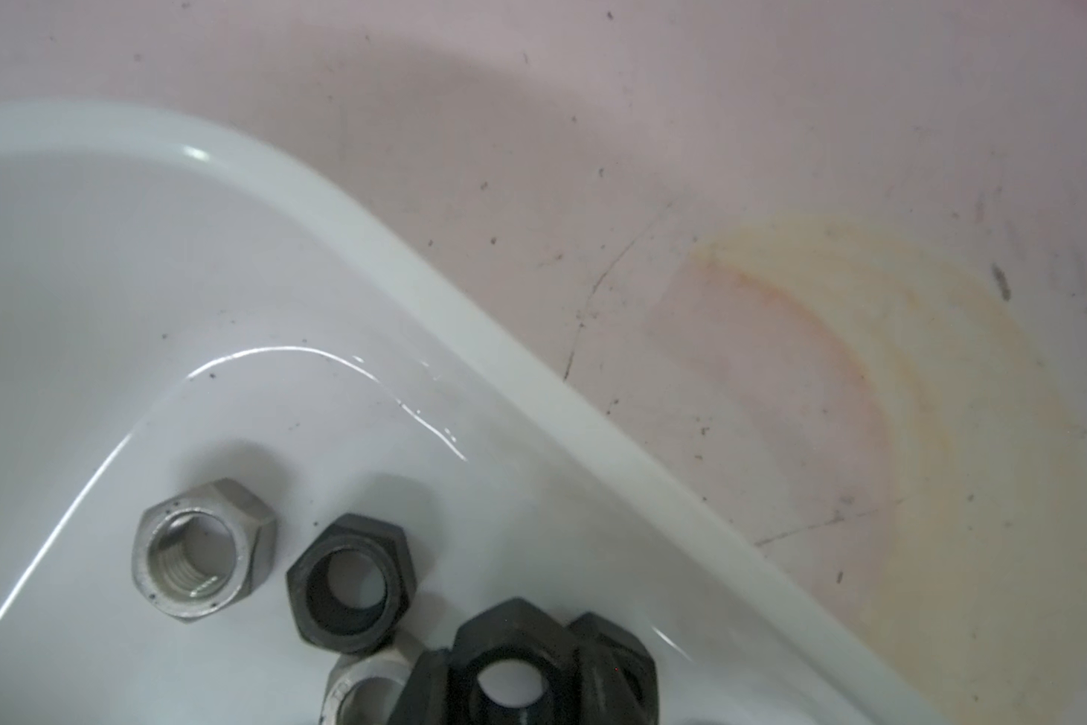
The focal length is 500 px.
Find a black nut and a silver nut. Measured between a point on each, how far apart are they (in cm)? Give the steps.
Black nut: pixel (347, 630), depth ≈ 10.5 cm
Silver nut: pixel (204, 549), depth ≈ 10.9 cm
Offset across the image ≈ 3.6 cm
Depth offset = 10.9 - 10.5 = 0.4 cm
Straight-line distance = √(offset across the image² + depth offset²) = √(3.6² + 0.4²) = 3.6 cm
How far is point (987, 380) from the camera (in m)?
0.131
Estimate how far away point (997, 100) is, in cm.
13.7
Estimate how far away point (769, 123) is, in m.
0.131
